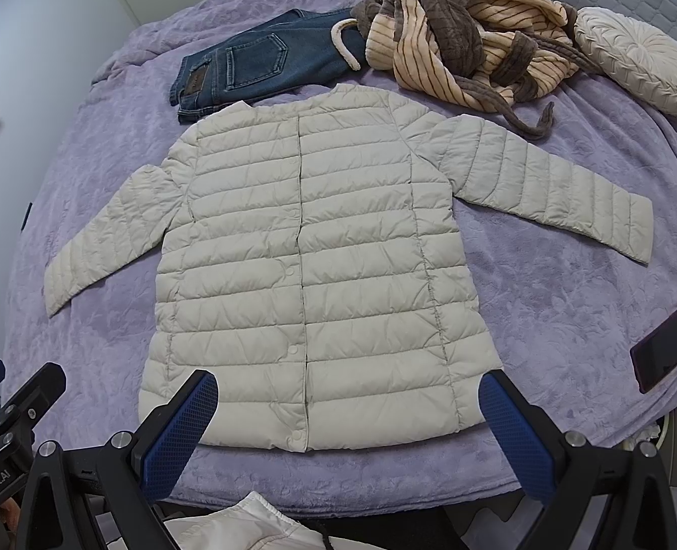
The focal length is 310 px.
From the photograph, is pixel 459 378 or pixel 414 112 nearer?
pixel 459 378

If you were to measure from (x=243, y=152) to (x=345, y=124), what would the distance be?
167mm

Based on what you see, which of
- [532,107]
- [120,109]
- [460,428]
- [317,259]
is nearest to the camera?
[460,428]

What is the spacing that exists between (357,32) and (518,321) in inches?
23.88

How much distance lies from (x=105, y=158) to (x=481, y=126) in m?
0.812

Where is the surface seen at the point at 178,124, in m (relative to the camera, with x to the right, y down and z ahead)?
(-0.347, -0.328, 0.546)

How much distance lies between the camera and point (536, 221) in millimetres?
365

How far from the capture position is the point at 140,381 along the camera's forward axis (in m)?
0.360

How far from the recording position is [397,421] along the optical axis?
27.3cm

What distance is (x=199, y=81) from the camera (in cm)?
51.7

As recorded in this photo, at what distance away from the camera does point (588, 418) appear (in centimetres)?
25.9

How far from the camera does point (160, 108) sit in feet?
1.937

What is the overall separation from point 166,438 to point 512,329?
0.361 metres

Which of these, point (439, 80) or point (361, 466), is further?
point (439, 80)

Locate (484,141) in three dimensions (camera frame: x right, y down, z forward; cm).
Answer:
(21.3, -19.9, 39.0)

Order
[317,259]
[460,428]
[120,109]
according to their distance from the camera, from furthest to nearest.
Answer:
[120,109] → [317,259] → [460,428]

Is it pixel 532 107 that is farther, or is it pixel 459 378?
pixel 532 107

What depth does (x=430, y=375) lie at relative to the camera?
289 millimetres

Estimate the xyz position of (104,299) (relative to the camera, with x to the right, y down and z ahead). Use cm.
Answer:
(-40.6, 3.9, 42.1)

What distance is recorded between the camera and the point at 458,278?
33.2 centimetres

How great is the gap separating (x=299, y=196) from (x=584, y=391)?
45.5cm

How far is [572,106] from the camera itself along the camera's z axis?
16.44 inches

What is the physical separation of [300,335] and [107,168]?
0.629 m
